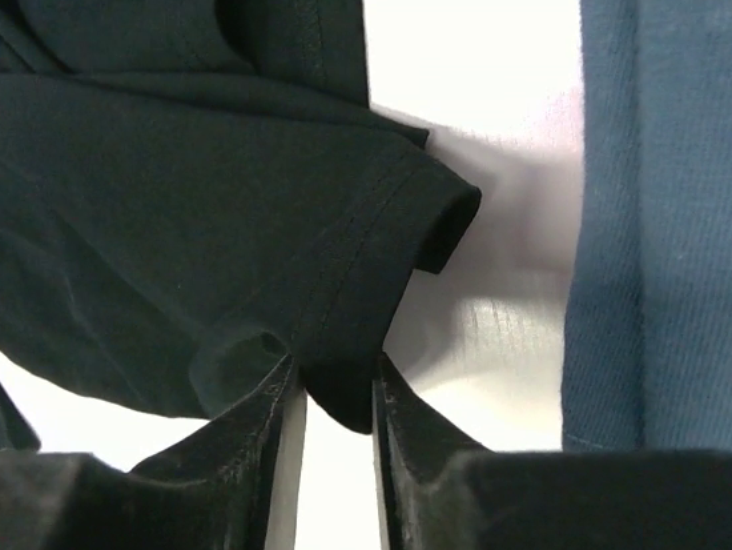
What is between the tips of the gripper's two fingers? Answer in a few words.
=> The stitched edge of a dark cloth
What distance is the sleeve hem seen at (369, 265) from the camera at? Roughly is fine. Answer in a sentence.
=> The distance from the camera to the sleeve hem seen at (369, 265) is 14 centimetres.
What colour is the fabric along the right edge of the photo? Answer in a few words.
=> Greyish blue
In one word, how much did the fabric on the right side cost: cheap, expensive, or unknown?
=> Unknown
